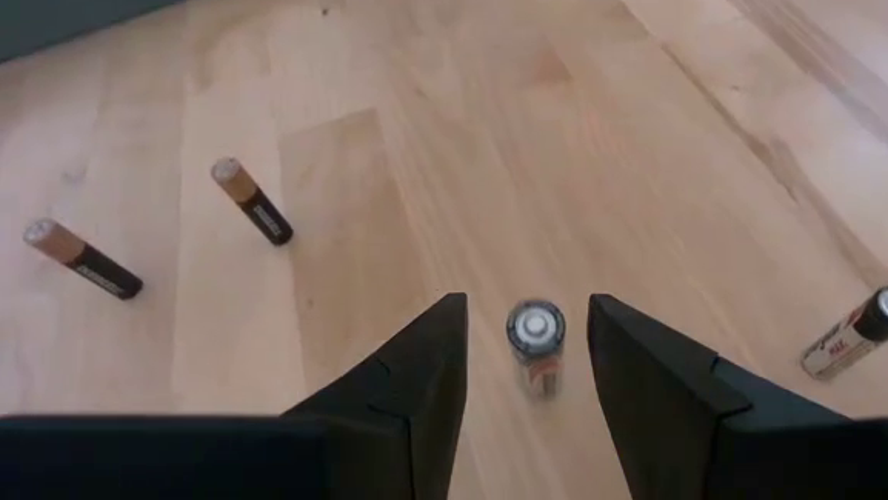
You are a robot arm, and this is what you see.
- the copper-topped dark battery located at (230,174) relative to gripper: 9.8 cm to the left / 1.5 cm up / 6.6 cm forward
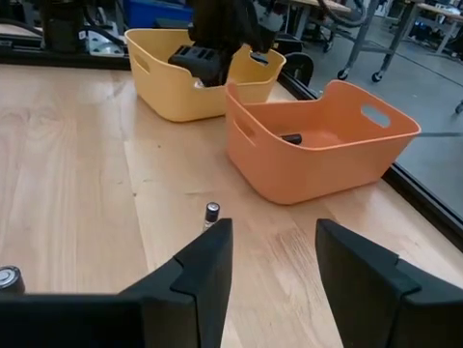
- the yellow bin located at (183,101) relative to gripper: 8.9 cm to the left / 0.5 cm up / 29.6 cm forward
